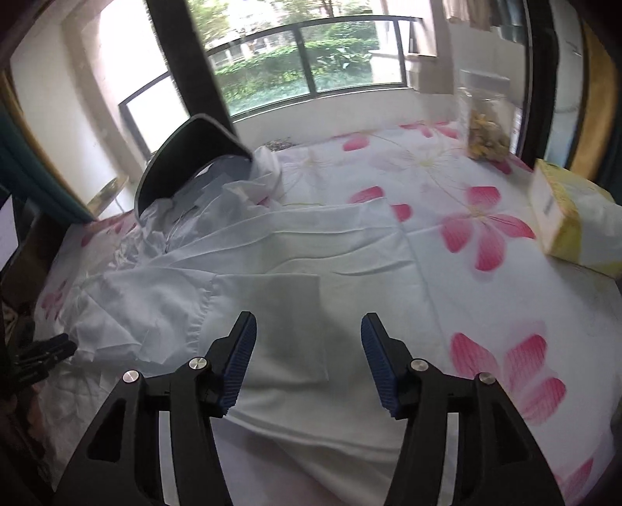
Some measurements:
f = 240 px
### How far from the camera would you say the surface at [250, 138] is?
1.571 m

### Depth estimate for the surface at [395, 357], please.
0.080 m

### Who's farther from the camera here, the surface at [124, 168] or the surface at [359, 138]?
The surface at [124, 168]

